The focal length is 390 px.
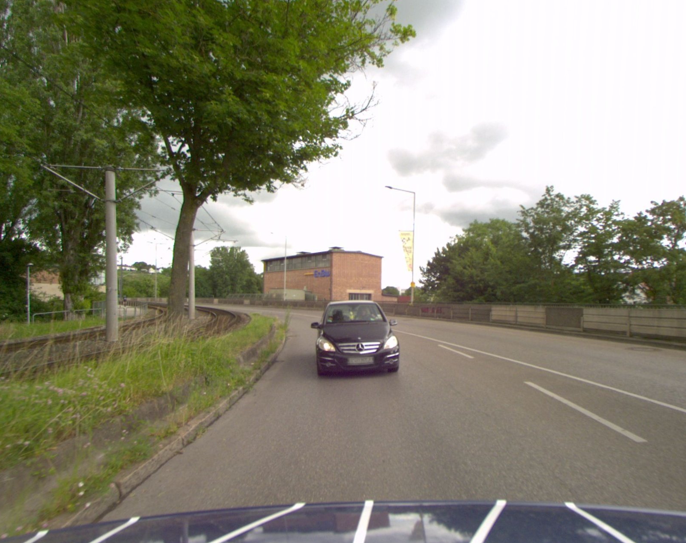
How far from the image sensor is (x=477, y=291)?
32220mm

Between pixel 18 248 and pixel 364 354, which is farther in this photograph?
pixel 18 248

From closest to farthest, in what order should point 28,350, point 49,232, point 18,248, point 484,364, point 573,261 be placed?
1. point 484,364
2. point 28,350
3. point 573,261
4. point 49,232
5. point 18,248

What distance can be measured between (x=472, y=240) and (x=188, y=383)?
41.0m

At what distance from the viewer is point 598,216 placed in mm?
22609

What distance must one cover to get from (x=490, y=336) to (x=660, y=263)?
1046 centimetres

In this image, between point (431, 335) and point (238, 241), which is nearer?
point (431, 335)

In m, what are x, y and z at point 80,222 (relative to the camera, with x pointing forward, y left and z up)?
(29.21, 18.18, 3.27)

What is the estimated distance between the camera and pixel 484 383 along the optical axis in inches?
284

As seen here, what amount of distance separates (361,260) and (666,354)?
185 ft

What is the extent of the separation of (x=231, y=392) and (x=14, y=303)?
95.3 feet

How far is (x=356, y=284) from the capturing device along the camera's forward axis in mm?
64596

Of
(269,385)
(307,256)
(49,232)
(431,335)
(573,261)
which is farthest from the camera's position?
(307,256)

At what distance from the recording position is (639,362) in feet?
28.9

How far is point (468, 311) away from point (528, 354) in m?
12.1

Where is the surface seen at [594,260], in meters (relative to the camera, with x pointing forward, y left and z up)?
(26.08, -17.56, 0.78)

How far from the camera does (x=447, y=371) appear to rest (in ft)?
27.9

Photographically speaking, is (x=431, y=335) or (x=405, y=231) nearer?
(x=431, y=335)

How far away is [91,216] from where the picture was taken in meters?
29.5

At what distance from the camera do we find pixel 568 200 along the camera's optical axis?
24.8m

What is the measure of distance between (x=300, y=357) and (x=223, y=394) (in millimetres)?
5322

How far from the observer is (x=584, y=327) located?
44.2 ft

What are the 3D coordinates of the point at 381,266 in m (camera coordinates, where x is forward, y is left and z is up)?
(68.29, -7.13, 0.79)
